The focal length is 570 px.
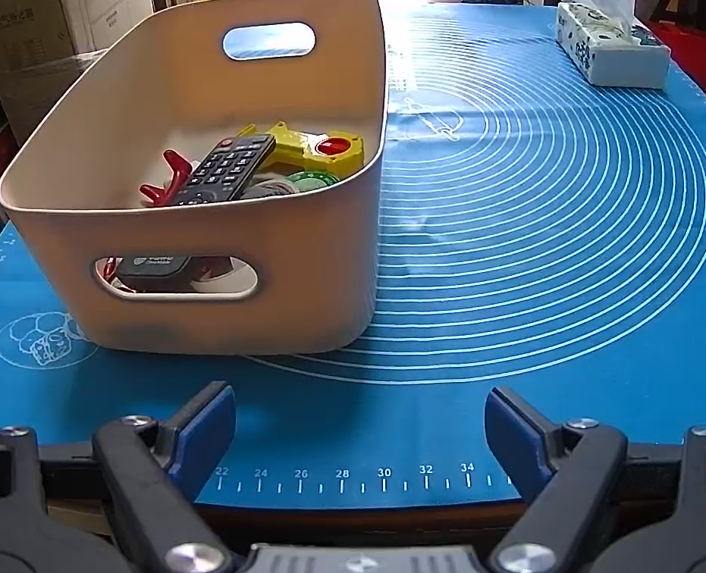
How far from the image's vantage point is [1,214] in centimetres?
112.3

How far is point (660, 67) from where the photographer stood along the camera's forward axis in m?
0.497

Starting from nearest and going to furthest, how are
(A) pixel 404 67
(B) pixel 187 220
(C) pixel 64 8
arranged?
(B) pixel 187 220 → (A) pixel 404 67 → (C) pixel 64 8

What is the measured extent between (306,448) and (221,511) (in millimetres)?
53

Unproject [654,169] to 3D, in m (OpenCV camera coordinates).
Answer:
(0.251, -0.096, 0.416)

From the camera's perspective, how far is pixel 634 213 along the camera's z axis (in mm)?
380

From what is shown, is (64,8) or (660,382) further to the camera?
(64,8)

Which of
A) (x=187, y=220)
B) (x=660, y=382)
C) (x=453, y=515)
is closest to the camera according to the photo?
(x=187, y=220)

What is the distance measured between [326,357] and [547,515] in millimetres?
244

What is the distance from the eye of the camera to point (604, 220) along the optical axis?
0.375 metres

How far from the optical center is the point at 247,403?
0.955ft

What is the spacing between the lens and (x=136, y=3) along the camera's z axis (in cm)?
113.7

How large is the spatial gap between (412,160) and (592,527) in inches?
15.56

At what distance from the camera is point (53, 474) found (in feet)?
0.294

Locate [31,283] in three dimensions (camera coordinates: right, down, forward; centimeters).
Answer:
(-23.6, 0.0, 36.8)

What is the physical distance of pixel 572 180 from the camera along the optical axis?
41.2 centimetres

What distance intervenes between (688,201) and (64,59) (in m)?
1.081

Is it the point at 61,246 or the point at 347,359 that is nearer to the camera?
the point at 61,246

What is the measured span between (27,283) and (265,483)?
243 millimetres

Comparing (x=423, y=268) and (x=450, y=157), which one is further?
(x=450, y=157)

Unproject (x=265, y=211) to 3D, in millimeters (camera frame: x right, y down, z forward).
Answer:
(-35, -29, 219)

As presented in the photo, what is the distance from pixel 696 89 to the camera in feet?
1.714

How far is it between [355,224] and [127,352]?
0.170 meters
